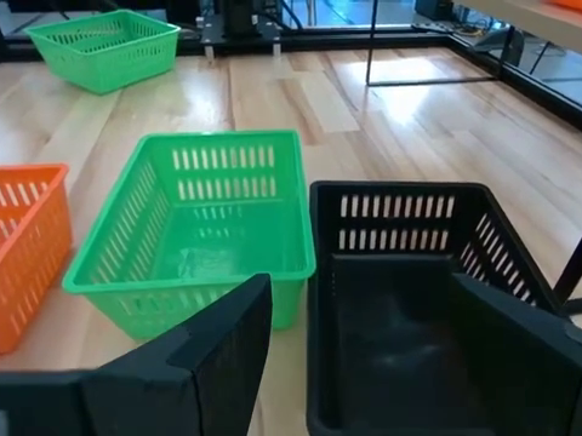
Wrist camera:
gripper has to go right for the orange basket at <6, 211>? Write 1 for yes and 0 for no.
0

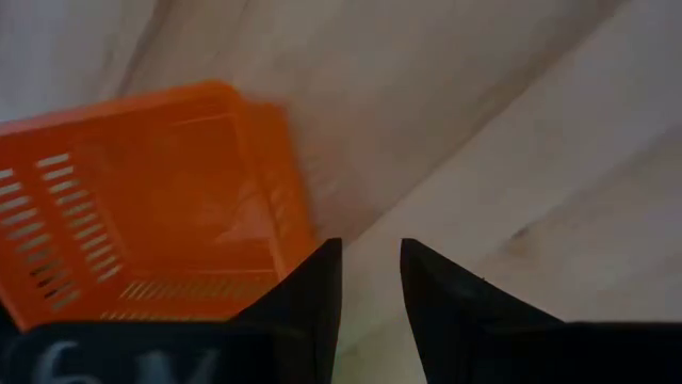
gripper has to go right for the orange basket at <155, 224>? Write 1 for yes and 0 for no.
0

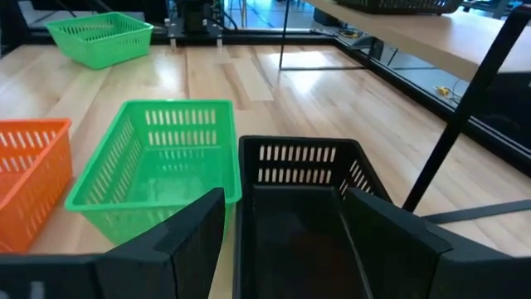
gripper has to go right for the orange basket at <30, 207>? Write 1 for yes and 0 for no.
0

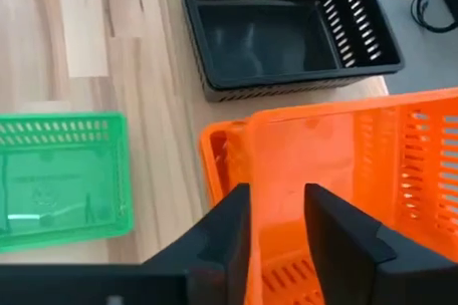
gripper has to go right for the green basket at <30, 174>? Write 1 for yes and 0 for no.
0

